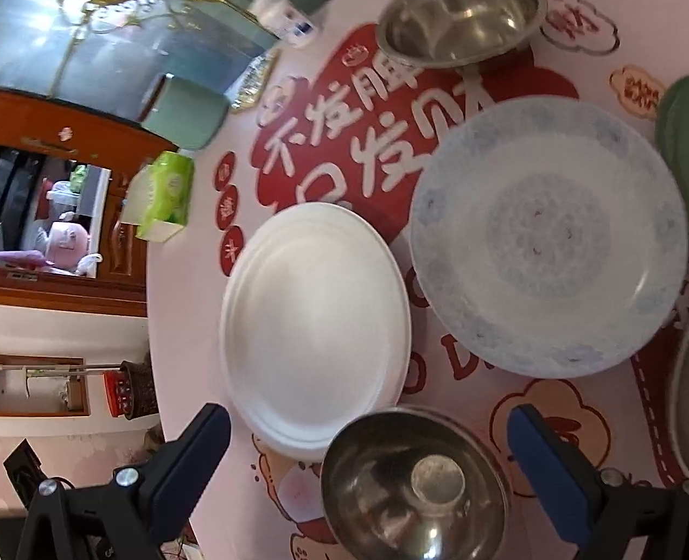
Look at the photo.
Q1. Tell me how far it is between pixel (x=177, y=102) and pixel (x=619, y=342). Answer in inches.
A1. ~23.2 in

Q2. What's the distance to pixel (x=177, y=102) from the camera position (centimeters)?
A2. Approximately 41.6 cm.

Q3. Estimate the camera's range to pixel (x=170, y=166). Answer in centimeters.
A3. About 47.9 cm from the camera.

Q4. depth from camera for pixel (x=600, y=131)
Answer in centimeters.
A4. 14.8 cm from the camera.

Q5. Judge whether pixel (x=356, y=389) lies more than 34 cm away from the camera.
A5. No

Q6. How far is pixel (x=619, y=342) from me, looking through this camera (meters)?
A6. The depth is 0.131 m.

